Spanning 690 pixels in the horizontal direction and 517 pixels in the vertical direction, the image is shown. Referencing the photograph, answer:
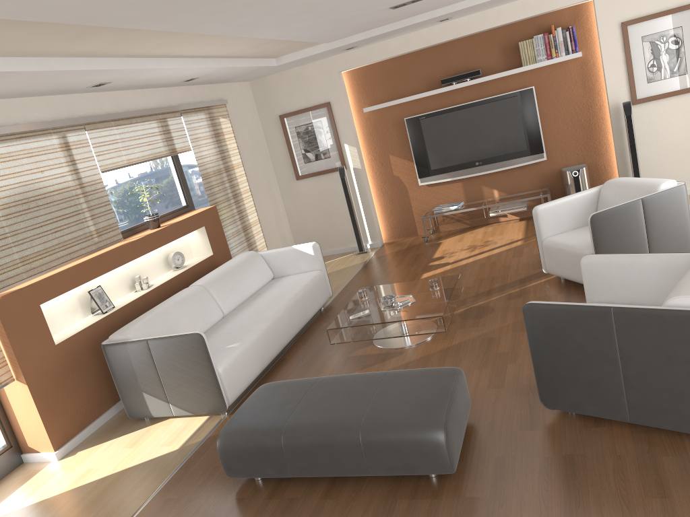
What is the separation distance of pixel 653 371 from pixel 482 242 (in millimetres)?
4292

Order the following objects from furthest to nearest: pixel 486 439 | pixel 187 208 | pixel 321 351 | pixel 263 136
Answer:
1. pixel 263 136
2. pixel 187 208
3. pixel 321 351
4. pixel 486 439

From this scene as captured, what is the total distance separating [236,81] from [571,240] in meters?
4.60

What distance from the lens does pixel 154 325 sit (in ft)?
14.8

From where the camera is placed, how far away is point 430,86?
7.44 m

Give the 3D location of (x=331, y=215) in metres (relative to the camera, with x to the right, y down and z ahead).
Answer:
(-0.19, -0.59, 8.11)

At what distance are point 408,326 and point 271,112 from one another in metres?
4.48

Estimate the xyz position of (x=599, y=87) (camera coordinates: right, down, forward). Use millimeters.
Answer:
(2922, -1970, 6863)

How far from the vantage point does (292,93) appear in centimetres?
776

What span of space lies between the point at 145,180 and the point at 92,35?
2.66 metres

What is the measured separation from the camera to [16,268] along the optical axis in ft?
13.8

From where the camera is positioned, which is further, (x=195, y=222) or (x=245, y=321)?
(x=195, y=222)

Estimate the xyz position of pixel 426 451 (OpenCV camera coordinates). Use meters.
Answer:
(0.38, 0.91, 2.81)

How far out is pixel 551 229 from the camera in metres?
5.10

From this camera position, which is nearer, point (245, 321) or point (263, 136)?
point (245, 321)

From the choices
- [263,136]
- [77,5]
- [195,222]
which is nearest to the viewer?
[77,5]

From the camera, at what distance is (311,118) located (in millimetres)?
7778

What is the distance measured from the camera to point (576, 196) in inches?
202

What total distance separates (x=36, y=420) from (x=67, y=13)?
2837 millimetres

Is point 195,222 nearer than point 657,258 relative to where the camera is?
No

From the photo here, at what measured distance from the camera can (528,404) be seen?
11.0ft

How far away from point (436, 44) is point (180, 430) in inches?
211

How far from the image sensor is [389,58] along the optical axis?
750 centimetres
